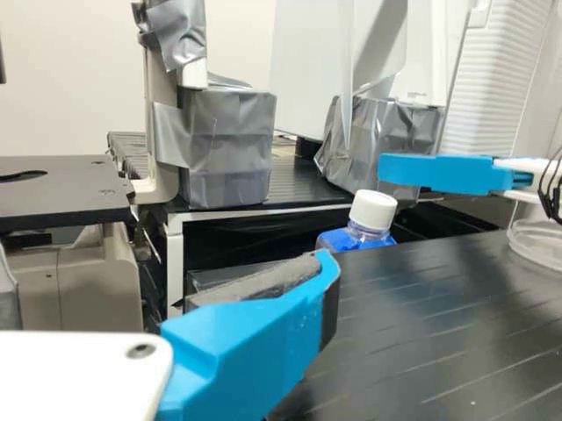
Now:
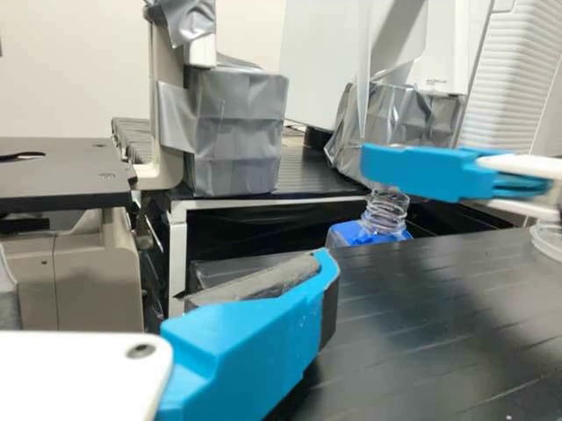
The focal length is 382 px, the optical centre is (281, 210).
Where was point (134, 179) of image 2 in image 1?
[132, 194]
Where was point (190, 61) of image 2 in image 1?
[184, 84]
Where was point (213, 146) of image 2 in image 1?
[207, 161]
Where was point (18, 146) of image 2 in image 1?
[20, 165]
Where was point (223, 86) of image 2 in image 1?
[214, 105]
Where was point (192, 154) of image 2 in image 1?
[187, 169]
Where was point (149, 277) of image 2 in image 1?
[148, 287]
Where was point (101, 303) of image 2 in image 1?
[102, 313]
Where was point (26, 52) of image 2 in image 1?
[22, 70]
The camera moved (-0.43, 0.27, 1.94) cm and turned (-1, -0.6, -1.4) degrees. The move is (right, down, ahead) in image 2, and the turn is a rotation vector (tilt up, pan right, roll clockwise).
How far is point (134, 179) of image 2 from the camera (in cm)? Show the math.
In image 1: (132, 194)
Lens distortion: small
Corrected for the turn = (132, 194) rotated by (1, 0.6, 1.4) degrees = (137, 184)
Disparity in y = 184 − 179 = 5 px, too small to triangulate
Depth by eye ≈ 33.6 cm
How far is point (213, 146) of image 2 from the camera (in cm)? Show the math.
In image 1: (207, 161)
Lens distortion: small
Corrected for the turn = (207, 161) rotated by (1, 0.6, 1.4) degrees = (212, 153)
Disparity in y = 153 − 146 = 7 px, too small to triangulate
Depth by eye ≈ 33.6 cm
